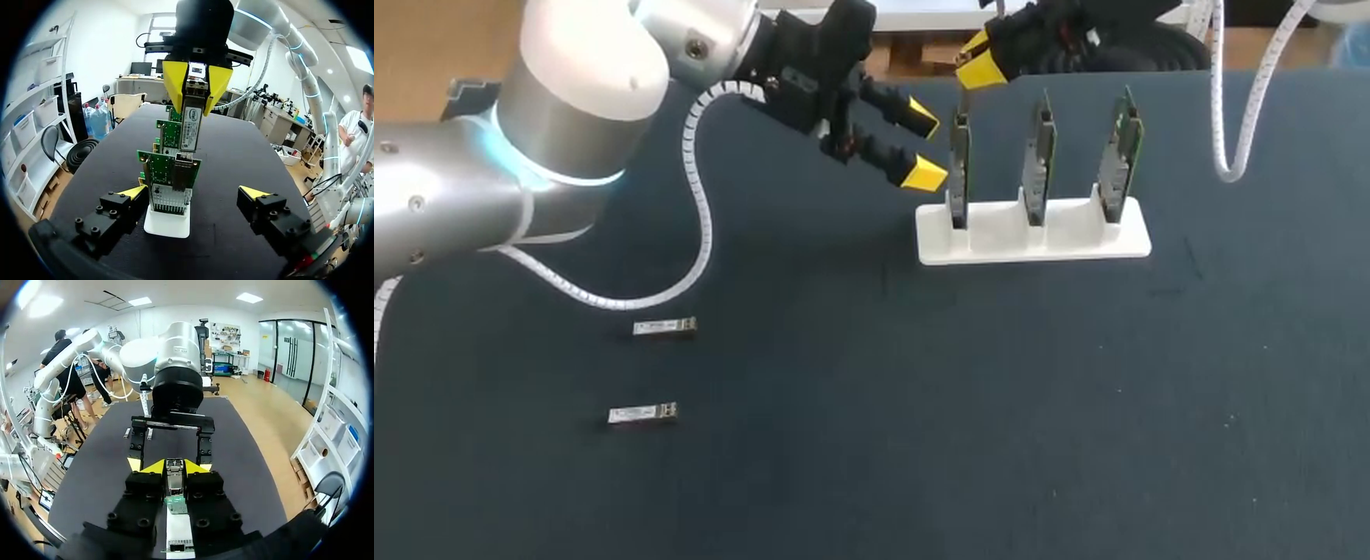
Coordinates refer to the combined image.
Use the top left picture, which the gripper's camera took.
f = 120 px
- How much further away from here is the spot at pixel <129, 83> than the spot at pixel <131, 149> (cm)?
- approx. 219.6cm
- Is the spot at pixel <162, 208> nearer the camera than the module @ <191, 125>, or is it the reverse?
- the module @ <191, 125>
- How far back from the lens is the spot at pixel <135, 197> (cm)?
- approx. 7.7cm
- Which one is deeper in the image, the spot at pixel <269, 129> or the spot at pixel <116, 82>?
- the spot at pixel <116, 82>
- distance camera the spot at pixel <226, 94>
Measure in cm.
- approx. 261.5cm
